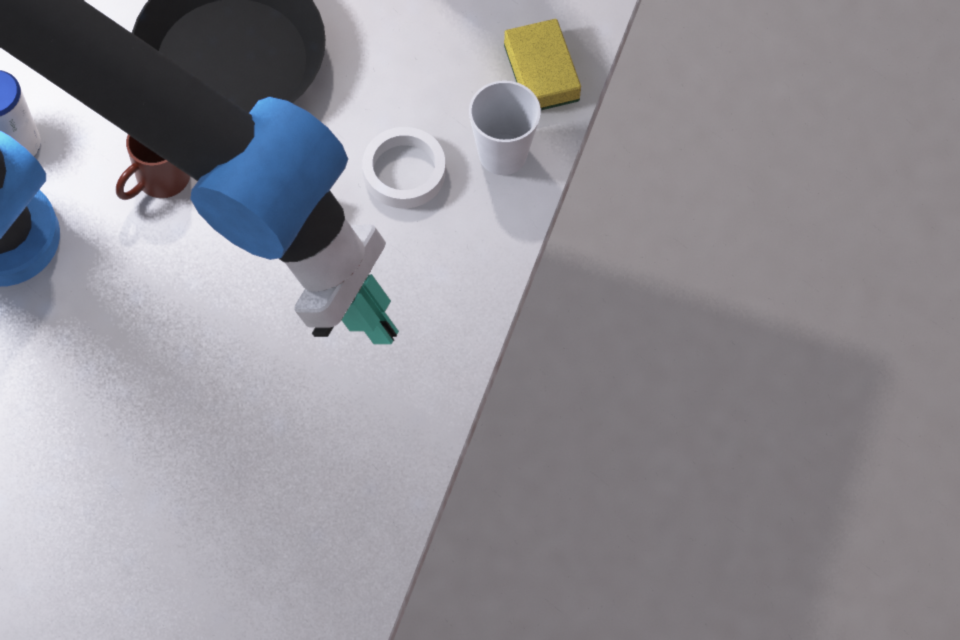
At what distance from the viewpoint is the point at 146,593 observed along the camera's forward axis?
6.725 feet

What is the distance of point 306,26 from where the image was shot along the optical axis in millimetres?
2343

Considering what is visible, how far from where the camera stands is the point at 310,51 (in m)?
2.33

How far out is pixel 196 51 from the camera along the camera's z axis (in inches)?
92.30

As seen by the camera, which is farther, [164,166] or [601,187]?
[601,187]

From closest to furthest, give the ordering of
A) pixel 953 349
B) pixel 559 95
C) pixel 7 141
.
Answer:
pixel 7 141 → pixel 559 95 → pixel 953 349

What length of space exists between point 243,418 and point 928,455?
4.364 ft

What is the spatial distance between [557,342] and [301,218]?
1460 mm

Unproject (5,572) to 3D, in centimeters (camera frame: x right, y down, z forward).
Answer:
(-52.1, 27.7, 205.8)

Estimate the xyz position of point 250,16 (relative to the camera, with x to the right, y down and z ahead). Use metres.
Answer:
(-0.290, -0.383, 2.367)

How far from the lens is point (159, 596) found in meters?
2.05

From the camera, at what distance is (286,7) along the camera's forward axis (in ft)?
7.75

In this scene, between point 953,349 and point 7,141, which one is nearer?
point 7,141

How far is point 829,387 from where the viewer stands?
306.8 cm

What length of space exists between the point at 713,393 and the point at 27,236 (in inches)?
50.20

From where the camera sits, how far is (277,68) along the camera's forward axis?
2.33 metres

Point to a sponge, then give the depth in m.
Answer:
(543, 63), 2.308 m

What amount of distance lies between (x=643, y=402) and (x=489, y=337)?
91.1 centimetres
